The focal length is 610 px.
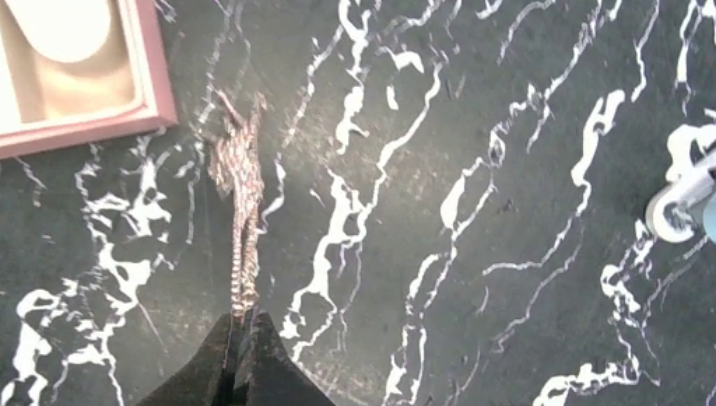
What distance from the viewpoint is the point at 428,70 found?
12.81 inches

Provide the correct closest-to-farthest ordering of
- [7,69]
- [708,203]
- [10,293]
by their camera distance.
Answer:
[7,69]
[10,293]
[708,203]

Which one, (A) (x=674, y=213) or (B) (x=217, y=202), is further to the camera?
(A) (x=674, y=213)

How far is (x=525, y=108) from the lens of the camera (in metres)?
0.337

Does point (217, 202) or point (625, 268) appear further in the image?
point (625, 268)

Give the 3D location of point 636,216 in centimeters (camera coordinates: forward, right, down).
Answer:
(35.3, 15.0, 0.8)

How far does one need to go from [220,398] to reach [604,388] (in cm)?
32.5

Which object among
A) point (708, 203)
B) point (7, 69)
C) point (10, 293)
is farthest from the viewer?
point (708, 203)

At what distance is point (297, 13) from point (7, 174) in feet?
0.552

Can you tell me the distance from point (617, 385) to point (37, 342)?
1.066 ft

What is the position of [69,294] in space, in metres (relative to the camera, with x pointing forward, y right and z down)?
(0.300, -0.152, 0.048)

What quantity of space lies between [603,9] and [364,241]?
171 millimetres

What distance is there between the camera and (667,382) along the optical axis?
366 mm

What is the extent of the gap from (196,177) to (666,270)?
0.864 feet

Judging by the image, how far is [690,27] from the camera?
1.146 feet

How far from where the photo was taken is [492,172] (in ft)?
1.104

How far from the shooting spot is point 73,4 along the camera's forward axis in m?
0.212

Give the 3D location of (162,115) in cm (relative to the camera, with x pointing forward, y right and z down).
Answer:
(24.7, -8.2, -3.6)

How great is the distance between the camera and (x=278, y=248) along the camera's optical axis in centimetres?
31.9

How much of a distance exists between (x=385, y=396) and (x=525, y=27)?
8.23 inches

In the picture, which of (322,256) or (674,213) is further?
(674,213)

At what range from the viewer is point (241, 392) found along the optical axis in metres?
0.090

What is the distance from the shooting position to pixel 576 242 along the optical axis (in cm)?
34.8
